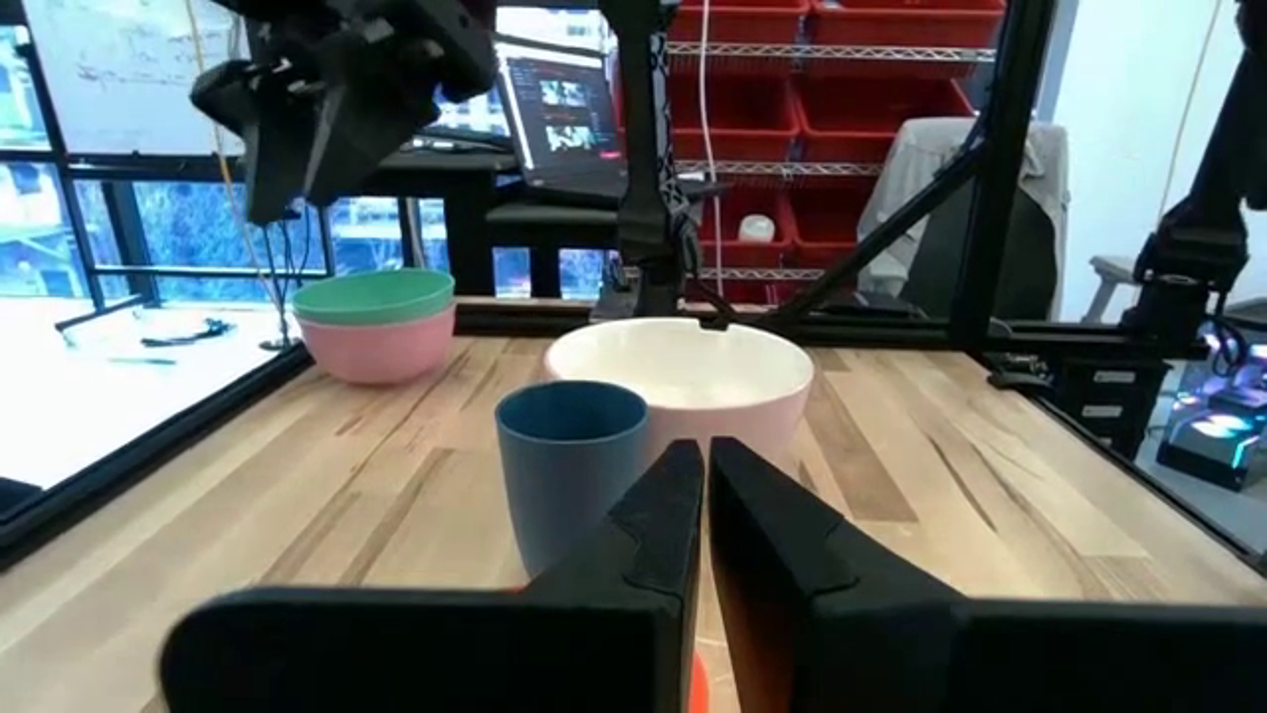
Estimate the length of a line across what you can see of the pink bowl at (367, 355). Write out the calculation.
Actual size ≈ 12.5 cm
Edge pixels: (313, 354), (451, 342)
Size in pixels = √((451 − 313)² + (354 − 342)²) = 139 px
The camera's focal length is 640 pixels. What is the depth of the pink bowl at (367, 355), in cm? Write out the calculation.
Distance = focal length × actual size ÷ size in pixels = 640 × 12.5 ÷ 139 = 57.6 cm
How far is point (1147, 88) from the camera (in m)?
2.438
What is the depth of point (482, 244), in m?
1.081
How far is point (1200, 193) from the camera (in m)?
0.693
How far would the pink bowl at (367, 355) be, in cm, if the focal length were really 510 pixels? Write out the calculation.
Distance = focal length × actual size ÷ size in pixels = 510 × 12.5 ÷ 139 = 45.9 cm
